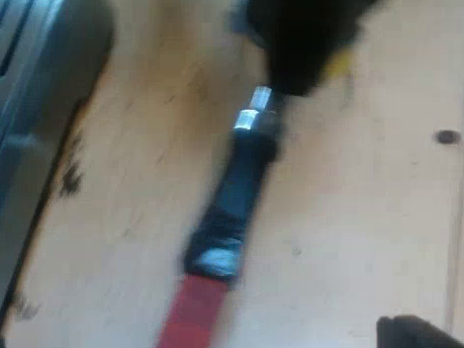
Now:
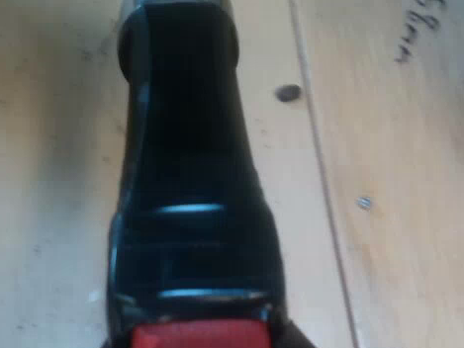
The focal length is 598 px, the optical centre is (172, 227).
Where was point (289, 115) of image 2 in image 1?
[442, 154]
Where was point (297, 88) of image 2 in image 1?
[454, 133]
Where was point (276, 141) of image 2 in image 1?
[425, 173]
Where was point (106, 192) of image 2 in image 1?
[272, 183]
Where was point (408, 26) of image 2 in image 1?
out of view
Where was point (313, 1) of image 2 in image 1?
out of view
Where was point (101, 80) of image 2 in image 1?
[291, 100]
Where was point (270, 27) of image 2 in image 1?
[446, 81]
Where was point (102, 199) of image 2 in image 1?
[267, 188]
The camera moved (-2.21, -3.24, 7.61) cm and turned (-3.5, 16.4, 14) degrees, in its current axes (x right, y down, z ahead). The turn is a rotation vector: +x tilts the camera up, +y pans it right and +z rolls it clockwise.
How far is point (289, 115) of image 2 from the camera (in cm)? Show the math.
Same point in image 1: (442, 154)
Lens distortion: small
Corrected for the turn = (442, 154) rotated by (3.5, -16.4, -14) degrees = (231, 84)
Disparity in x = 231 - 289 = -58 px
Pixels from centre = 231 - 172 = 59 px
Depth = (focal length × move right - pixels from centre × move ahead) / disparity = (598 × (-2.21) - 59 × 7.61) / (-58) = (-1321.58 - 448.99) / (-58) = -1770.57 / (-58) = 30.5 cm
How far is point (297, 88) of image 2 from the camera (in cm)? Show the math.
Same point in image 1: (454, 133)
Lens distortion: small
Corrected for the turn = (454, 133) rotated by (3.5, -16.4, -14) degrees = (237, 63)
Disparity in x = 237 - 297 = -60 px
Pixels from centre = 237 - 172 = 65 px
Depth = (focal length × move right - pixels from centre × move ahead) / disparity = (598 × (-2.21) - 65 × 7.61) / (-60) = (-1321.58 - 494.65) / (-60) = -1816.23 / (-60) = 30.3 cm
